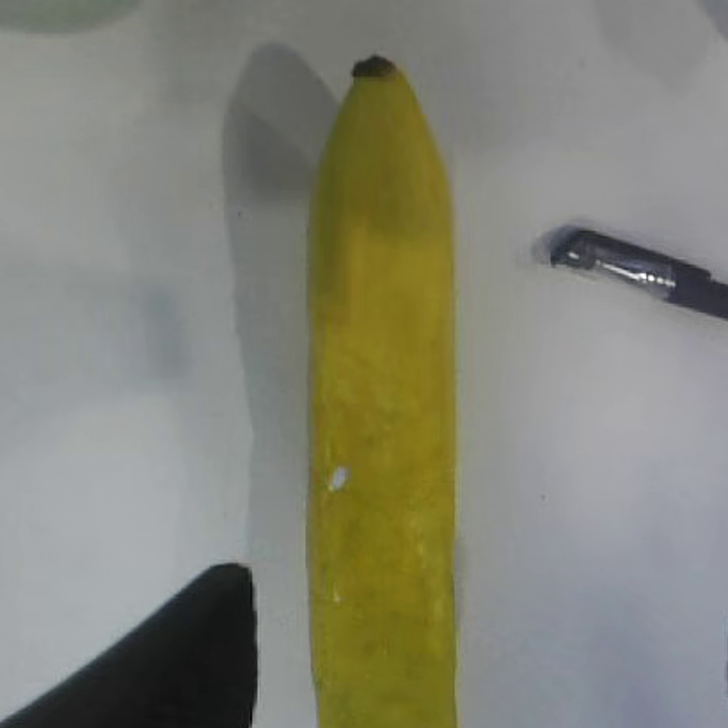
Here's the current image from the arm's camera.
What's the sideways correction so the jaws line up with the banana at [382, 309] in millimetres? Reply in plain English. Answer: For the banana: 26 millimeters left.
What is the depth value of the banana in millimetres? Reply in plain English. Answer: 206 millimeters, roughly.
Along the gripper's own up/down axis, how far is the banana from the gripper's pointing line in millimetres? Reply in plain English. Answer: About 18 millimeters up.
